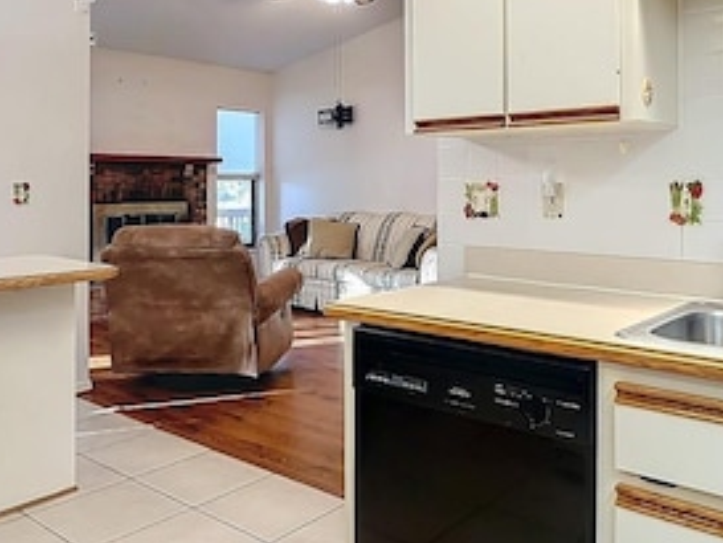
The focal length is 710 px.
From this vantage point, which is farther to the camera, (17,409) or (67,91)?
(67,91)

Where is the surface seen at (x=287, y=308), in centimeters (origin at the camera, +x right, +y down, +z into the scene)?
(-48, 21, 480)

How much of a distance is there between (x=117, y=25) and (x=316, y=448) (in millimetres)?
4567

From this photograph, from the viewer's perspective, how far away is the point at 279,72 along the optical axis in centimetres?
841

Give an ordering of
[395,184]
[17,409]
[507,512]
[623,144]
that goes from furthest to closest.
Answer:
[395,184] → [17,409] → [623,144] → [507,512]

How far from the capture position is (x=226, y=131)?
8.28 m

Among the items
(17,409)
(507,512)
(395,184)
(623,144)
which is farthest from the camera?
(395,184)

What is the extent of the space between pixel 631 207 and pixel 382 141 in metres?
5.60

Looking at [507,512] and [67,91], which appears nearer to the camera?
[507,512]

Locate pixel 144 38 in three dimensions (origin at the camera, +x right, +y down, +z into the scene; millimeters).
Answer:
(-2073, -2268, 6687)

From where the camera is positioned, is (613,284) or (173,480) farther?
(173,480)

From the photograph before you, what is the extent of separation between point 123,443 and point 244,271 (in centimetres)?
116

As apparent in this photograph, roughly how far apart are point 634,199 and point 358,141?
585cm

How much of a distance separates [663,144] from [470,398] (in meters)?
0.96

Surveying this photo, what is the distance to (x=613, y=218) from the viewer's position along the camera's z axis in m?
2.09

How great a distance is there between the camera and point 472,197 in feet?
7.84

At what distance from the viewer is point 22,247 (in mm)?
4002

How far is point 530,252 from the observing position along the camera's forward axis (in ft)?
7.40

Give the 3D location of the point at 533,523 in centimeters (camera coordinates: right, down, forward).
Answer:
(37, 52, 159)

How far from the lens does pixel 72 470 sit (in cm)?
309

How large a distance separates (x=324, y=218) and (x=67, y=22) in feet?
13.7

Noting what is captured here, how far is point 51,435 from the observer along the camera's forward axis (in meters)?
3.00

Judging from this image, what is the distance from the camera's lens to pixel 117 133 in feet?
23.5
